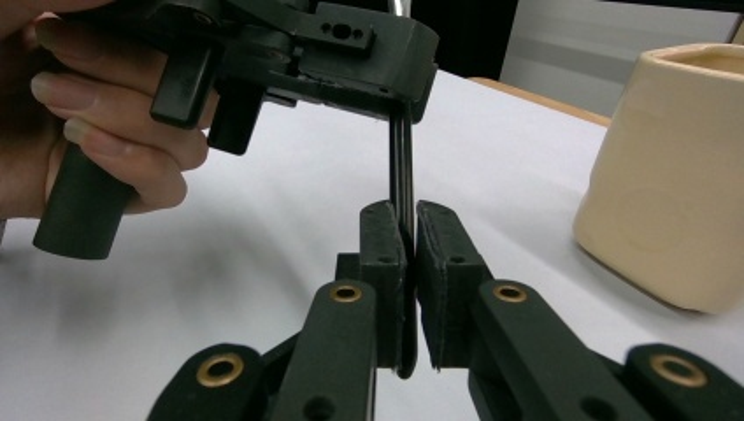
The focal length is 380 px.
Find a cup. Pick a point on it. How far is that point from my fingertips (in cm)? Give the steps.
Where the fingertips would meet: pixel (401, 232), depth ≈ 11.2 cm
Cup: pixel (660, 216), depth ≈ 17.6 cm
Ahead = object depth - fingertip depth = 17.6 - 11.2 = 6.4 cm
Right of the fingertips ≈ 12.6 cm
Down from the fingertips ≈ -0.3 cm
Distance = sqrt(ahead^2 + right^2 + down^2) = sqrt(6.4^2 + 12.6^2 + (-0.3)^2) = 14.1 cm
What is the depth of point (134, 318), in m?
0.179
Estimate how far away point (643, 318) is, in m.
0.185
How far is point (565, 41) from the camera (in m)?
1.413
